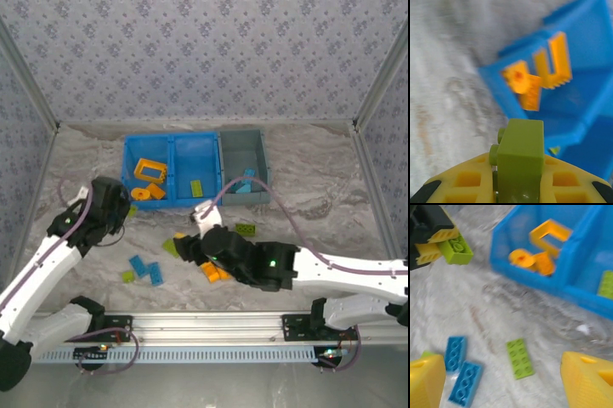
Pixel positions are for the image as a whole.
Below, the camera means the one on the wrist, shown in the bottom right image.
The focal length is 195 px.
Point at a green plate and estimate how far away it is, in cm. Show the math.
Position in the image: (519, 358)
Opposite edges: (514, 340), (525, 377)
Size in the image = √((525 − 514)² + (377 − 340)²) = 39 px
Physical size ≈ 6.3 cm
Distance from the camera = focal length × physical size / size in the image = 195 × 6.3 / 39 = 31.5 cm
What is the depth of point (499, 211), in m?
0.625
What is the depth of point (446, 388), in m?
0.326
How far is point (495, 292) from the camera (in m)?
0.429
